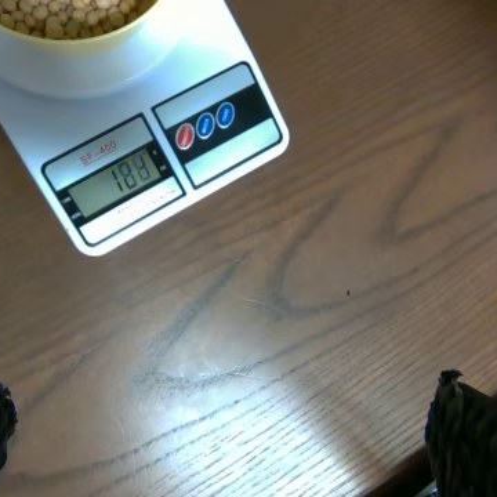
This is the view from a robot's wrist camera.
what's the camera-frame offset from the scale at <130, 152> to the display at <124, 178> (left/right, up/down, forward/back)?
left by 0.4 cm; down by 1.5 cm; forward by 0.3 cm
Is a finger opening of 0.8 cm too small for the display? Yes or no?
yes
